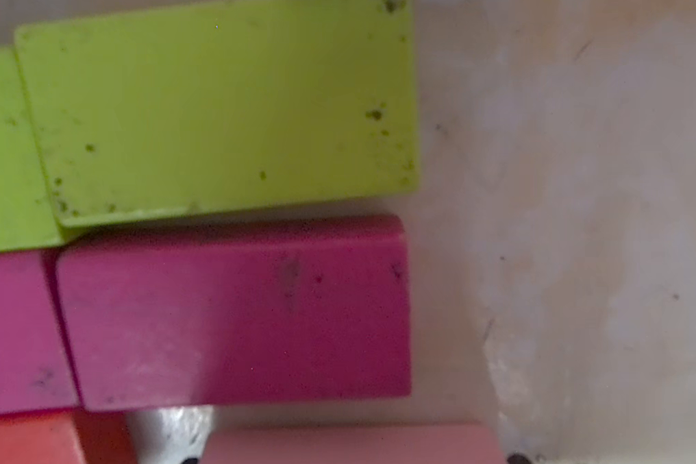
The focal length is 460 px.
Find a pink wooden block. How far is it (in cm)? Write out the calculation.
Position in the image: (253, 313)
Edge pixels: (66, 326), (408, 305)
Apparent span = √((408 − 66)² + (326 − 305)²) = 343 px
Actual span ≈ 6.0 cm
Depth = focal length × actual span / apparent span = 460 × 6.0 / 343 = 8.0 cm
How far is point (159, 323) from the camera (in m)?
0.081
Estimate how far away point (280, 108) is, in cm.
7.1
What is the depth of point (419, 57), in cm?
8.3
